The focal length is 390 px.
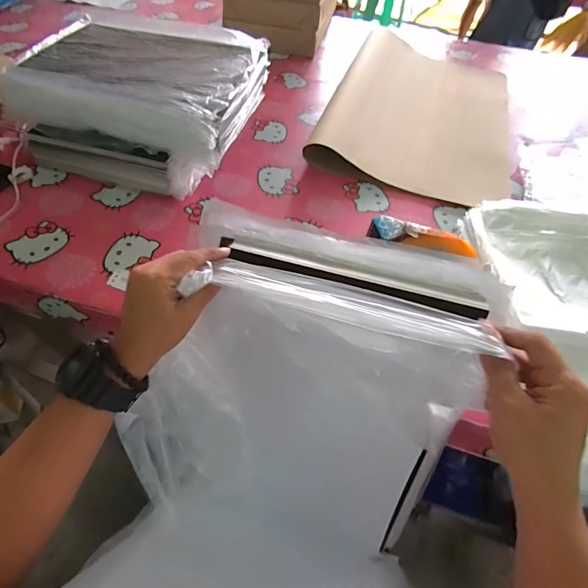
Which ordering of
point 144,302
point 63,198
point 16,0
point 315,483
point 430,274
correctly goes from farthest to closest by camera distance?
point 16,0, point 63,198, point 315,483, point 430,274, point 144,302

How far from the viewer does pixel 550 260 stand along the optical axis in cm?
63.2

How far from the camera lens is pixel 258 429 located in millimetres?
460

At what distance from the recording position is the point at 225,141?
2.036 ft

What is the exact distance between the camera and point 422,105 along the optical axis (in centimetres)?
83.1

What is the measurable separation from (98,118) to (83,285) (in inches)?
11.18

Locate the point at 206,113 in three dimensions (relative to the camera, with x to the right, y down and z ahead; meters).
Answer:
(-0.134, -0.274, 0.553)

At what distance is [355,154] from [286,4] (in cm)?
51.7

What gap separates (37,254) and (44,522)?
37.7 cm

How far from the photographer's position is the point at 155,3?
1124 mm

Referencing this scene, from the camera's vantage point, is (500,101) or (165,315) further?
(500,101)

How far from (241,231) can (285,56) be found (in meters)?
0.802

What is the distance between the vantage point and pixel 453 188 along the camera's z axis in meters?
0.715

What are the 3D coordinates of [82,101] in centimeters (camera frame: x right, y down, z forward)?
(-34.1, -31.1, 57.0)

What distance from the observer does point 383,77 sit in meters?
0.877

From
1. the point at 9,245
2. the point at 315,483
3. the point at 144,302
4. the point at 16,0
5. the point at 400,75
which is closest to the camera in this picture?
the point at 144,302

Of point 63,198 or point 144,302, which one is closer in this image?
point 144,302

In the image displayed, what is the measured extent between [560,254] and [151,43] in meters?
0.797

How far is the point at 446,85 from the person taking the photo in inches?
36.71

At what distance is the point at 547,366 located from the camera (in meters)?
0.287

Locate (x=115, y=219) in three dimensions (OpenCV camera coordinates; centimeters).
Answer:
(-28.8, -12.2, 59.3)

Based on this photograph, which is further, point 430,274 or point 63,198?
point 63,198

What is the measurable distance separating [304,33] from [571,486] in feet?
3.428
